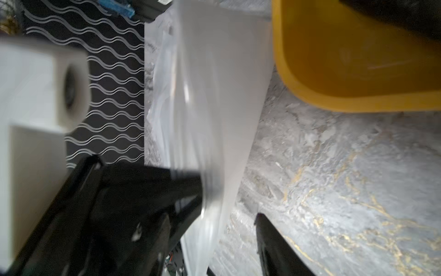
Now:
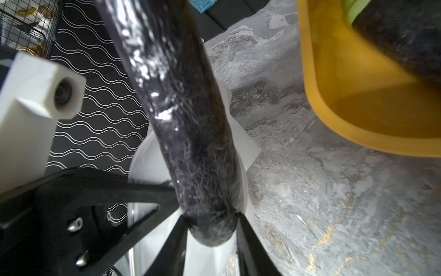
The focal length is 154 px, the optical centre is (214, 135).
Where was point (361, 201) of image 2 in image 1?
[324, 147]
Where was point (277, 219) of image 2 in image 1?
[260, 167]
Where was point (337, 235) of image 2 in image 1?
[305, 174]
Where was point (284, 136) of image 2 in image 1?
[267, 94]
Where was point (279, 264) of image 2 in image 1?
[262, 199]
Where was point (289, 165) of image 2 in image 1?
[271, 122]
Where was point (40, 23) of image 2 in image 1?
out of view
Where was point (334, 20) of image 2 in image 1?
out of view
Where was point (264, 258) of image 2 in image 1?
on the gripper
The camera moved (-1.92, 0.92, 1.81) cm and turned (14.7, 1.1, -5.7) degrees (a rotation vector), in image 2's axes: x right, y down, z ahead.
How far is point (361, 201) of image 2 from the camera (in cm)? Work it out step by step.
Match in image 1: (324, 147)
Lens distortion: small
Corrected for the turn = (324, 147) rotated by (-14.7, -1.1, 5.7) degrees = (323, 200)
Parallax in x = 323 - 361 = -38 px
Pixels from centre = 323 - 214 = 109 px
Depth = (focal length · move right - pixels from centre · move ahead) / parallax = (154 · (-1.92) - 109 · 1.81) / (-38) = (-295.68 - 197.29) / (-38) = -492.97 / (-38) = 13.0 cm
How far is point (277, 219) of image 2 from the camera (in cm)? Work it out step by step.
Match in image 1: (260, 167)
Lens distortion: small, but non-square pixels can throw off triangulation
Depth by eye ≈ 17.8 cm
